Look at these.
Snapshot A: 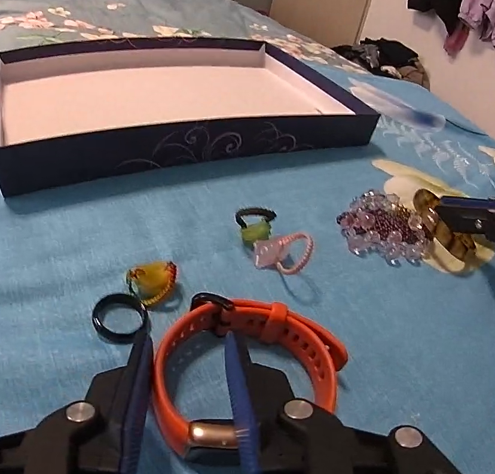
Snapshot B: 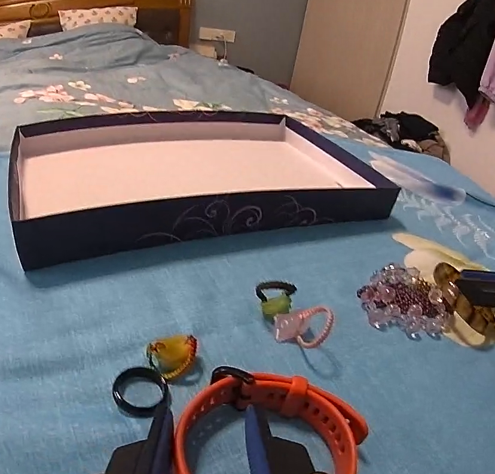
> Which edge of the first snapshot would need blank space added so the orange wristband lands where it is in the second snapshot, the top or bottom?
top
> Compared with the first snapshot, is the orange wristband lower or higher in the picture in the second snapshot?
lower
